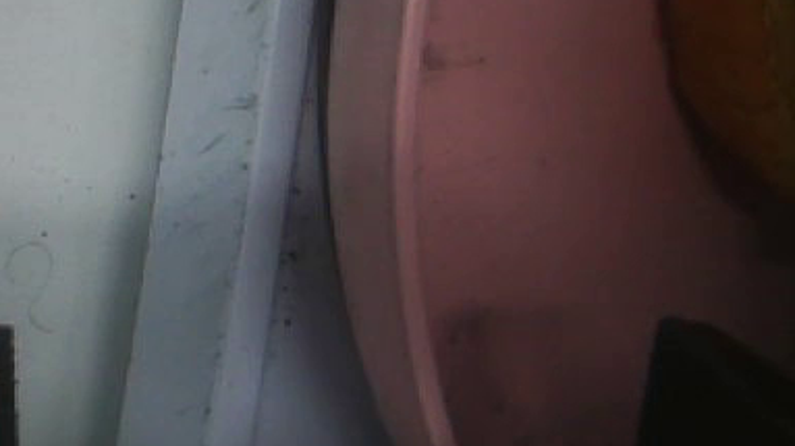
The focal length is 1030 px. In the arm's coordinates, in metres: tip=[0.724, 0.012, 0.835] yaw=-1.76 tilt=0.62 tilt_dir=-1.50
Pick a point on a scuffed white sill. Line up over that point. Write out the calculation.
Scuffed white sill: at (229, 193)
Spot straight below the gripper: (57, 220)
Error right in the image ≈ 0.014 m
Error up in the image ≈ 0.012 m
Image right, in the arm's axes = (cos(yaw), sin(yaw)) = (cos(-1.76), sin(-1.76)) = (-0.188, -0.982)
Image up, in the arm's axes = (-sin(yaw), cos(yaw)) = (0.982, -0.188)
Move = error right · image right + error up · image up = 0.014 · (-0.188, -0.982) + 0.012 · (0.982, -0.188) = (0.009, -0.016) m
Goal = tip + move = (0.724, 0.012) + (0.009, -0.016) = (0.733, -0.004) m
Distance to move = √(0.009² + (-0.016)²) = 0.018 m
Lined up before the move (within 0.02 m)? 0.018 < 0.02, so yes
